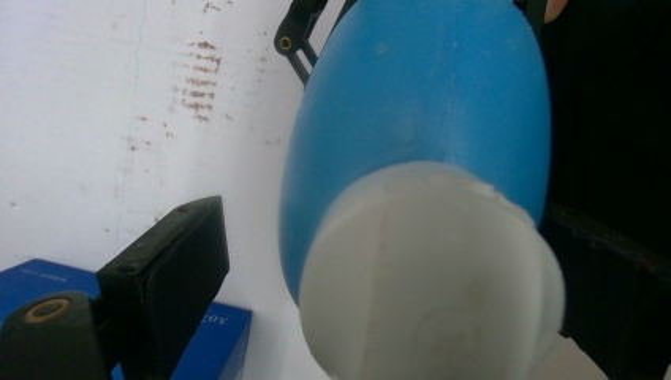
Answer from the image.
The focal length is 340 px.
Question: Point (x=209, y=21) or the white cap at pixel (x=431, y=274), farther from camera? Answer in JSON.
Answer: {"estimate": "point (x=209, y=21)"}

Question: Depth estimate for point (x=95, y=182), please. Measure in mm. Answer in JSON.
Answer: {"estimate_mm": 351}

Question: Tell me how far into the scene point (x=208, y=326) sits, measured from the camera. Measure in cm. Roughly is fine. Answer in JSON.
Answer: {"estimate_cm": 33}

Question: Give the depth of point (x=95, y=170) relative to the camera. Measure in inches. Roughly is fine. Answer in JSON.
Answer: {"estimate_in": 14}

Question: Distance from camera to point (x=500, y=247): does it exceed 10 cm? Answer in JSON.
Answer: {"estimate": false}

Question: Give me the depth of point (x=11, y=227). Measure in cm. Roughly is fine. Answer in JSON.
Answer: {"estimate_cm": 37}

